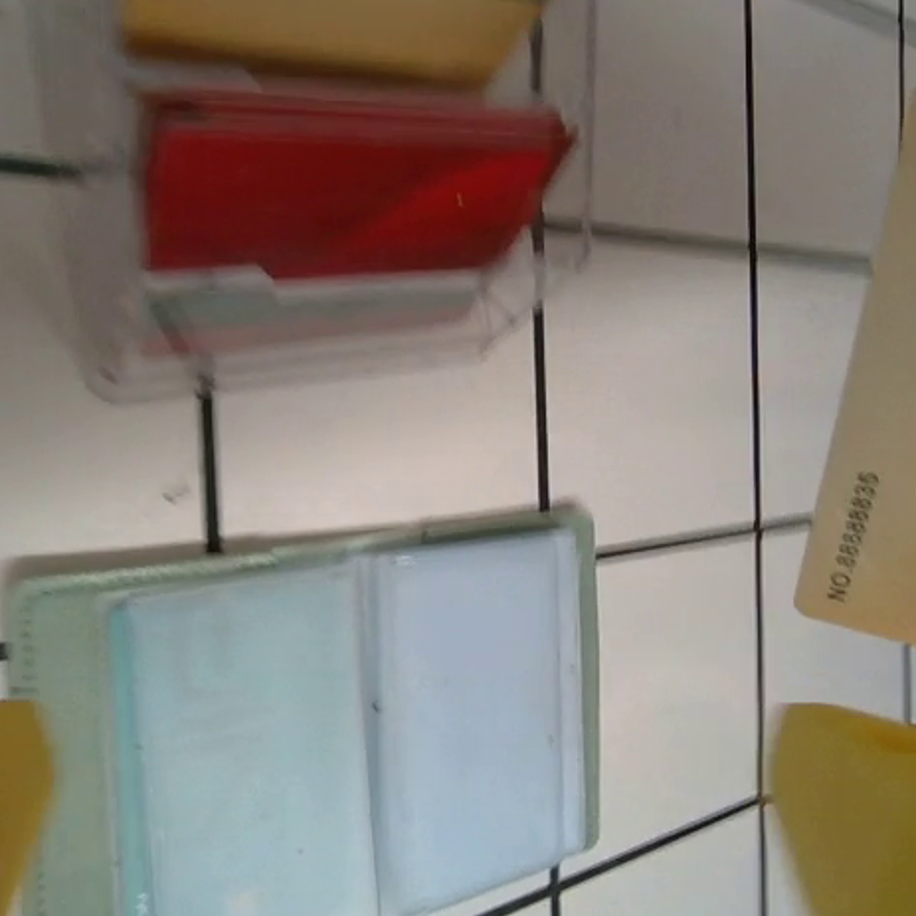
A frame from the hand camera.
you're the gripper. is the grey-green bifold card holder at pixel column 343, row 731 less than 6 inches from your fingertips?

Yes.

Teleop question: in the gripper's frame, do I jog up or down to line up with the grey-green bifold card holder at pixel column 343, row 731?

Down.

